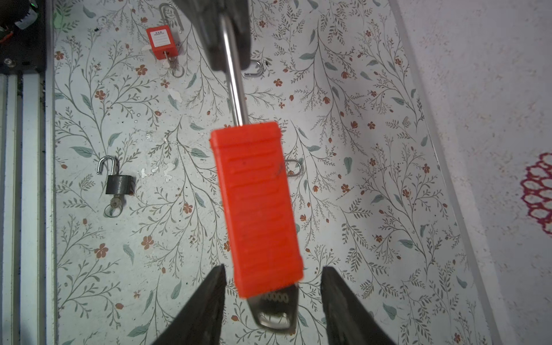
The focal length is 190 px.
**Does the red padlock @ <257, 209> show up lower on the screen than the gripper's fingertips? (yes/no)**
No.

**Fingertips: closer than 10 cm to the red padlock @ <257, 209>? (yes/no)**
Yes.

